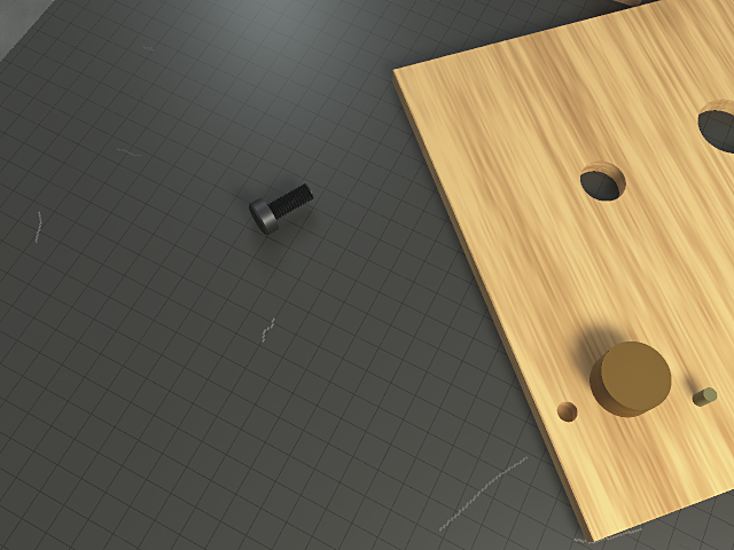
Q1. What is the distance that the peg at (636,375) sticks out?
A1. 1.4 centimeters

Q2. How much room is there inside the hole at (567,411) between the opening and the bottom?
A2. 0.7 centimeters

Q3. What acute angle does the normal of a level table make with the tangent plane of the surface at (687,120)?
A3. 90 degrees

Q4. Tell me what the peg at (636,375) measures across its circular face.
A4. 2.6 centimeters

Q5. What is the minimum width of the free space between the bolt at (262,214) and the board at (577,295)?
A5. 5.4 centimeters

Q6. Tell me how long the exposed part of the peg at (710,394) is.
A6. 0.9 centimeters

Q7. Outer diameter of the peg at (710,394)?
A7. 0.5 centimeters

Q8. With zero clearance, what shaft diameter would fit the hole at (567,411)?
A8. 0.8 centimeters

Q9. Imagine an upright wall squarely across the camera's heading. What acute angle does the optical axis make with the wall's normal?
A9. 68 degrees

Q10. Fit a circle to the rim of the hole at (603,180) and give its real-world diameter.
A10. 2.0 centimeters

